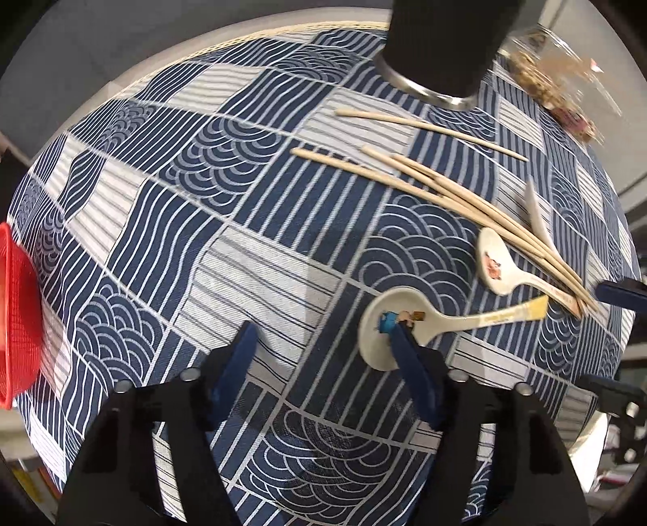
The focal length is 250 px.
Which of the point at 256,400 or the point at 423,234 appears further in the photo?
the point at 423,234

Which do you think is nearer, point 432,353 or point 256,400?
point 432,353

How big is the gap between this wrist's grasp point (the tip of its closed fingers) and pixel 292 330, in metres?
0.017

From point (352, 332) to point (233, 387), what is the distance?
2.65 inches

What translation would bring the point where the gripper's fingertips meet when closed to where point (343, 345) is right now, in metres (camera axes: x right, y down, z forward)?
(0.010, 0.007, -0.007)

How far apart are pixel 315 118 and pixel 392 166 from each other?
6.7cm

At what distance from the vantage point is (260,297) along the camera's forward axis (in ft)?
0.420

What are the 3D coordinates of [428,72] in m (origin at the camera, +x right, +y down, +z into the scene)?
(0.089, -0.161, 0.151)

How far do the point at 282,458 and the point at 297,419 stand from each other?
28mm

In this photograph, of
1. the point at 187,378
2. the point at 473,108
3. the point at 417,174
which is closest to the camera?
the point at 187,378

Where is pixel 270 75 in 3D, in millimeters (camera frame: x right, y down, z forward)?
(-48, -170, 175)

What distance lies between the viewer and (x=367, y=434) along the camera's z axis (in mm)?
111

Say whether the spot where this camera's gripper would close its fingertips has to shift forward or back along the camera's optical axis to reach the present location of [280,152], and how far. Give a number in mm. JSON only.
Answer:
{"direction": "forward", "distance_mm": 21}

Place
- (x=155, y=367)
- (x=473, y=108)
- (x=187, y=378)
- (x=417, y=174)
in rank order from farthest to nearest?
1. (x=473, y=108)
2. (x=417, y=174)
3. (x=155, y=367)
4. (x=187, y=378)

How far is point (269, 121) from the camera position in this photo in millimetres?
159

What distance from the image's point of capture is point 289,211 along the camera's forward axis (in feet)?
0.462

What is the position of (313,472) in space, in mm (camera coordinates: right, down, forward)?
(-5, 118, 103)

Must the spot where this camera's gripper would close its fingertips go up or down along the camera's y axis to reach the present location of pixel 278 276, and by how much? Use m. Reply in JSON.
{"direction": "up", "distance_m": 0.028}

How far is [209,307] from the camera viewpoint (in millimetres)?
125

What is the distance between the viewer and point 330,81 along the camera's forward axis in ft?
0.573

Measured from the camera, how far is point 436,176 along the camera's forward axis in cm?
14.9

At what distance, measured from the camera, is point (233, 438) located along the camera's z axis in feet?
0.349

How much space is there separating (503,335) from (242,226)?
17.8cm

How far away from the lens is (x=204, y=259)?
13.1 cm

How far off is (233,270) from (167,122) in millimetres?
155

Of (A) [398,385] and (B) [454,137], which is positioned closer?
(A) [398,385]

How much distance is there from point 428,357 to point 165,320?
0.448ft
